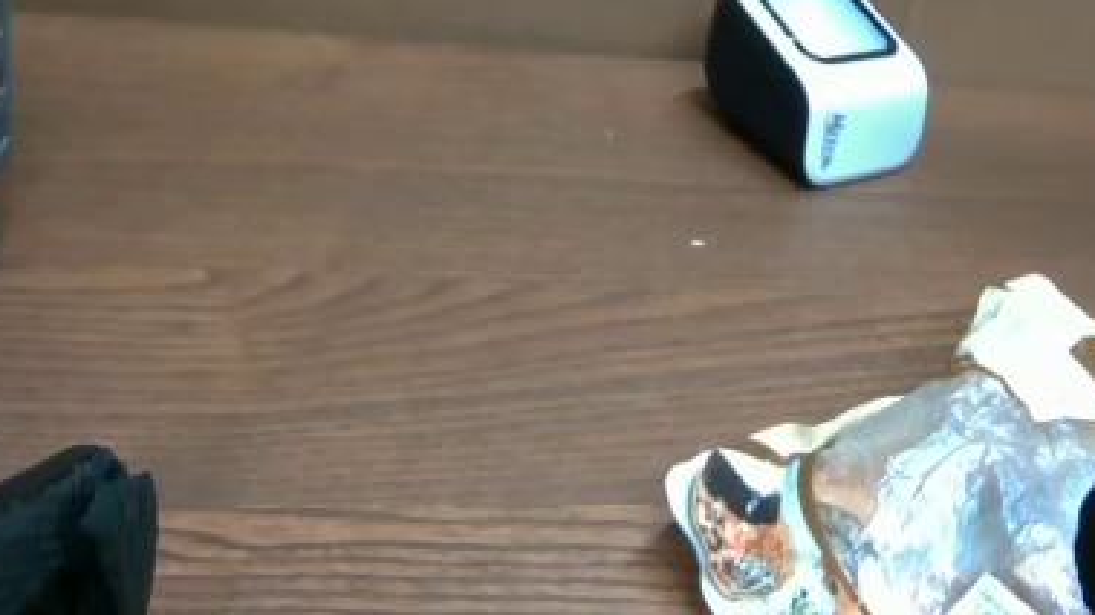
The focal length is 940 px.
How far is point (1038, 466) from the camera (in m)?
0.285
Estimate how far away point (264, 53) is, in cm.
57.6
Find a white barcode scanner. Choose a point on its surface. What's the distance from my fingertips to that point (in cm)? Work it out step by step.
Where the fingertips would meet: at (574, 503), depth ≈ 9.5 cm
White barcode scanner: at (816, 76), depth ≈ 49.1 cm
Forward = object depth − fingertip depth = 49.1 − 9.5 = 39.6 cm
Right of the fingertips ≈ 12.2 cm
Down from the fingertips ≈ -8.4 cm
Total distance = √(forward² + right² + down²) = √(39.6² + 12.2² + (-8.4)²) = 42.3 cm
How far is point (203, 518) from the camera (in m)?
0.285
